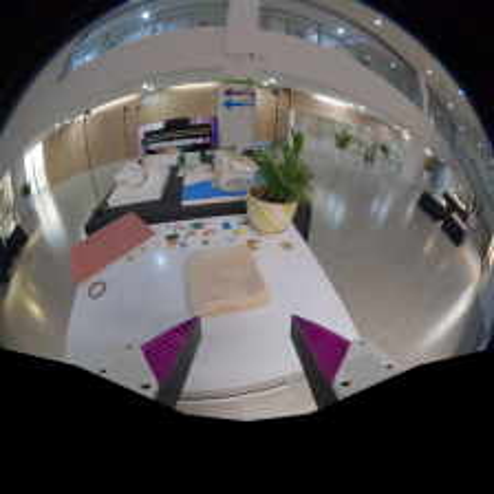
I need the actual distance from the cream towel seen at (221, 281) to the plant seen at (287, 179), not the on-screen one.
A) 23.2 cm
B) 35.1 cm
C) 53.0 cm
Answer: B) 35.1 cm
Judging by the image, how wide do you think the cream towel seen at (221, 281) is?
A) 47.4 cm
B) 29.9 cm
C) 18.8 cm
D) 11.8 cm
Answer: C) 18.8 cm
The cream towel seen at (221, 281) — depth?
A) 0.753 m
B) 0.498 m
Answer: B) 0.498 m
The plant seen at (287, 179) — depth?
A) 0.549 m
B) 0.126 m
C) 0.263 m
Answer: A) 0.549 m
